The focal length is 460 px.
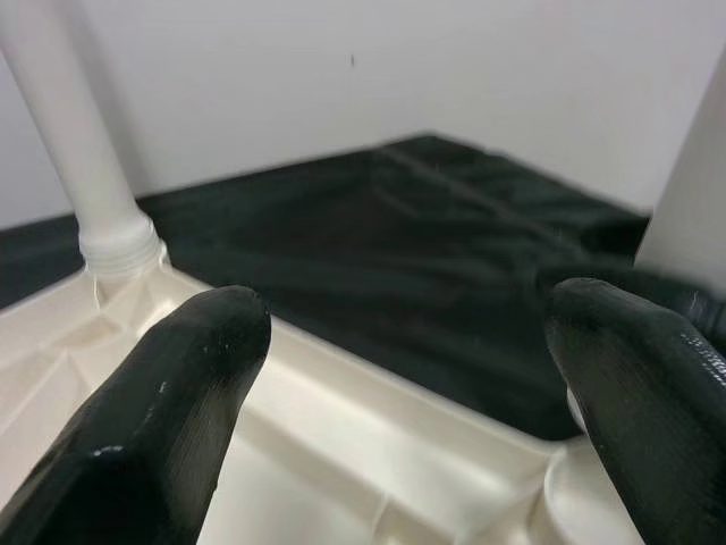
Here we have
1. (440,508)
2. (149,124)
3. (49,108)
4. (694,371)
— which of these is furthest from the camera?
(149,124)

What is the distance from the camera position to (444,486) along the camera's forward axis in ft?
0.736

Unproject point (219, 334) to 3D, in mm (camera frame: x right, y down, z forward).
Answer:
(-24, 10, 74)

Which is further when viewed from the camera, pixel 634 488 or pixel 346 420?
pixel 346 420

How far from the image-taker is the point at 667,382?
63 millimetres

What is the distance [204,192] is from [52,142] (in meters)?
0.226

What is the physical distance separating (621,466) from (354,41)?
57.8 centimetres

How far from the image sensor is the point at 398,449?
246 mm

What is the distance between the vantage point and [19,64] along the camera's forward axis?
0.914ft

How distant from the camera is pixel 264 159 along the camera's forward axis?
0.560m

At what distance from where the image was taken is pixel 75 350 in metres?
0.304

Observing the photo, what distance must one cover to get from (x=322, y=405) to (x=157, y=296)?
165mm

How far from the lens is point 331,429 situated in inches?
10.16

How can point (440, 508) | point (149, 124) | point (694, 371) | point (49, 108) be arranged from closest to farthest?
point (694, 371) < point (440, 508) < point (49, 108) < point (149, 124)

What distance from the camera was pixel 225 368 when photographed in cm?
7.2

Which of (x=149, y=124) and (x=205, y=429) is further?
(x=149, y=124)

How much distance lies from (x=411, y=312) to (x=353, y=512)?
7.36 inches

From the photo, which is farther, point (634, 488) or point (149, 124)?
point (149, 124)

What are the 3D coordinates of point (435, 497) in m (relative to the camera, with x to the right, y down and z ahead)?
(0.033, 0.107, 0.219)

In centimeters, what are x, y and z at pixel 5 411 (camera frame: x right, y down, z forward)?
(-21.0, 8.0, 26.5)

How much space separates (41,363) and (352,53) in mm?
466

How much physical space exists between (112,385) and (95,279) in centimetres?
31.3

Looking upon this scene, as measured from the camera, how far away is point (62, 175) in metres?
0.319
